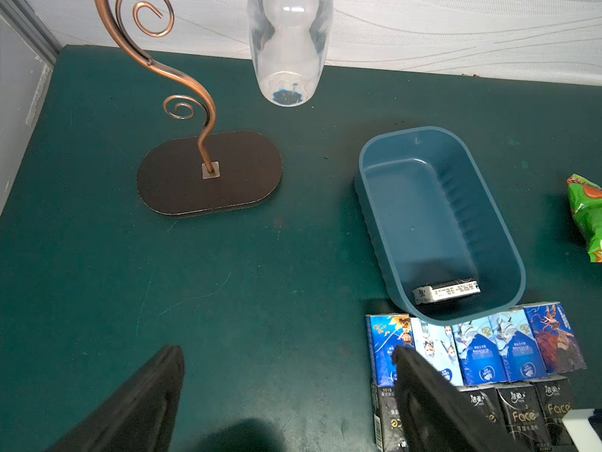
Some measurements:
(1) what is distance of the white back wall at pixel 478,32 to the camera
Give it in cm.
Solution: 43.0 cm.
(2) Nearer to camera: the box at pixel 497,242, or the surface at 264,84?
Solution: The surface at 264,84.
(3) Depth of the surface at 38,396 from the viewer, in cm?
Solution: 29.3 cm.
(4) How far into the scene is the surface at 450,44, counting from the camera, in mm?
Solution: 446 mm.
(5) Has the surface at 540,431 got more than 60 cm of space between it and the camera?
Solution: No.
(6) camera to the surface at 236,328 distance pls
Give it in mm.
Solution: 332 mm.
